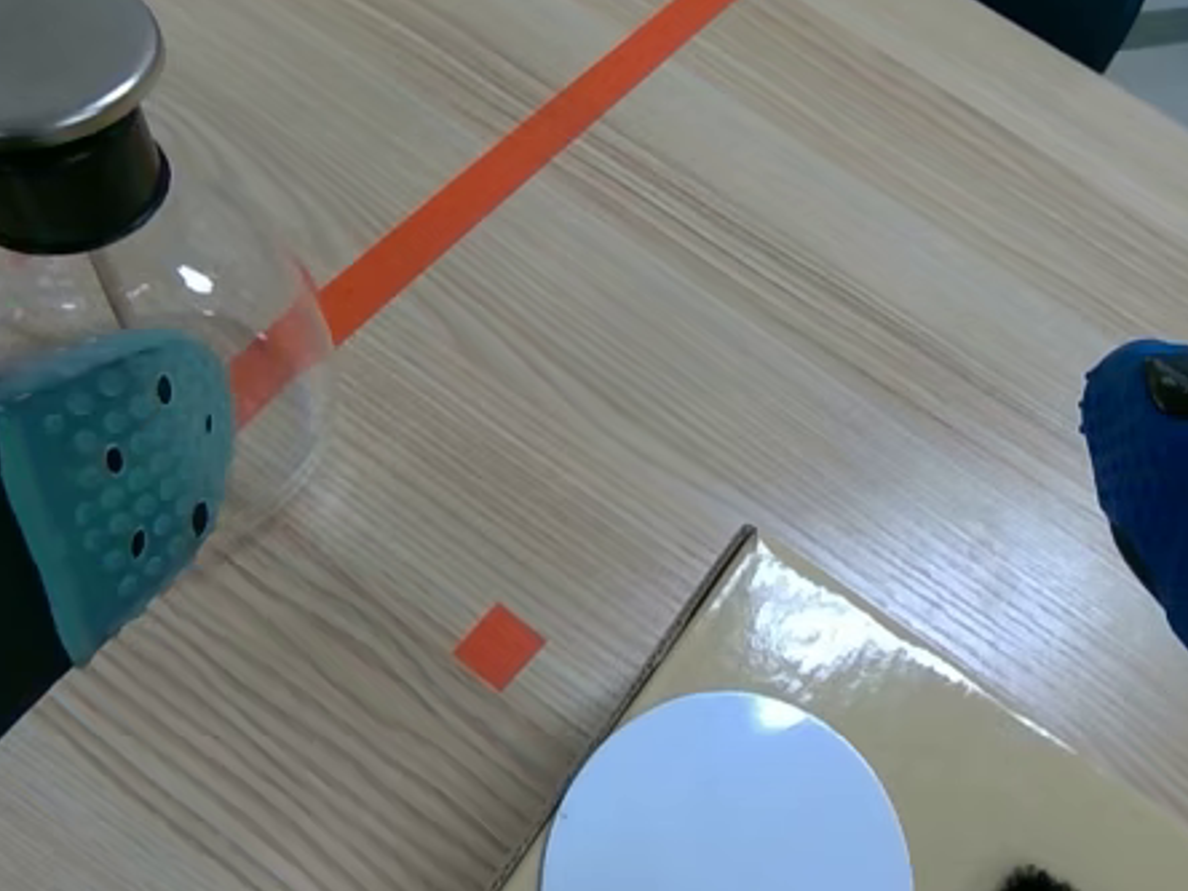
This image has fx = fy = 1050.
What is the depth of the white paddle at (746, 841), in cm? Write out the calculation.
Actual size: about 6.9 cm
Endpoints: (544, 841), (905, 841)
Size in the image = 905 - 544 = 361 px
Distance from the camera = focal length * actual size / size in the image = 1050 * 6.9 / 361 = 20.1 cm
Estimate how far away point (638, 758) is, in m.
0.201
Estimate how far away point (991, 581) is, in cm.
35.4
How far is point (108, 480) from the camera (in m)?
0.090
